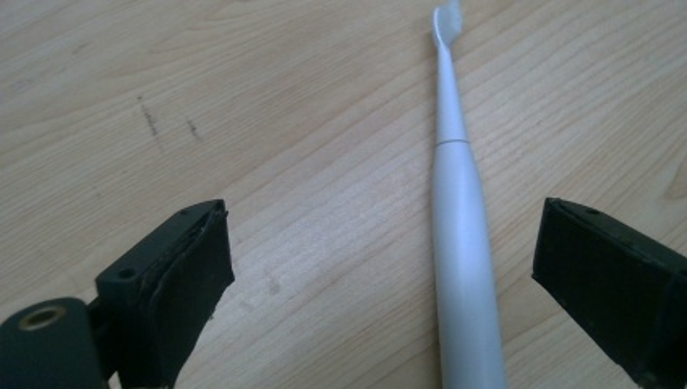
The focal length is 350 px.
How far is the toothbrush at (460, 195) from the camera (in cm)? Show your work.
Actual size ≈ 2.2 cm
Edge pixels: (434, 198), (482, 193)
Size in the image = √((482 − 434)² + (198 − 193)²) = 48 px
Depth = focal length × actual size ÷ size in the image = 350 × 2.2 ÷ 48 = 16.0 cm
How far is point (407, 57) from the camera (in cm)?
20.2
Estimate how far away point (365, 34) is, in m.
0.208
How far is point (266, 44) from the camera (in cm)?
21.2
